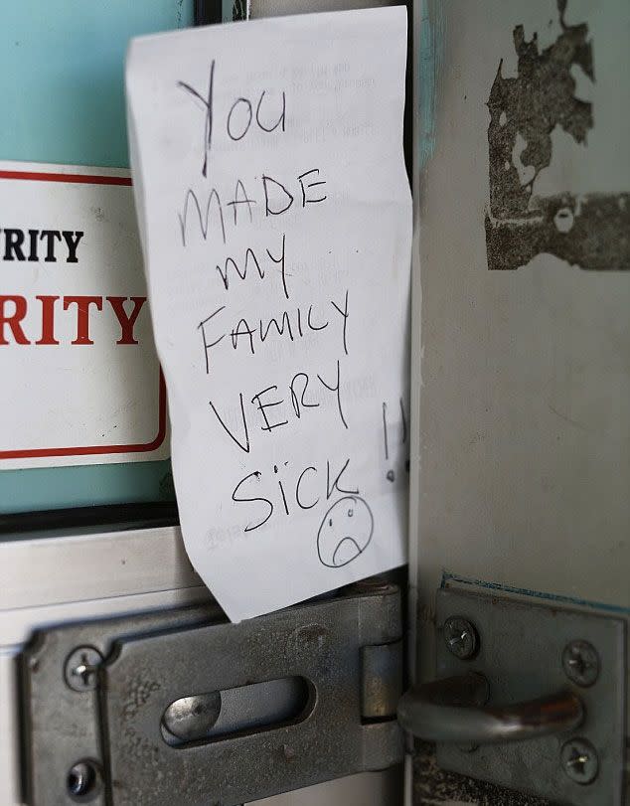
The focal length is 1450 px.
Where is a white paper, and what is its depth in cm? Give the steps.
Location: (295, 300)
Endpoints: (265, 22), (290, 603)
Span in pixels = sqrt((290 - 265)**2 + (603 - 22)**2) = 582 px
Physical span ~ 20.0 cm
Distance from the camera = focal length * physical span / span in pixels = 1450 * 20.0 / 582 = 49.8 cm
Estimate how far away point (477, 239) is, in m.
0.506
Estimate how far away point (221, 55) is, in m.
0.473
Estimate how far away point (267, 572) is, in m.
0.505
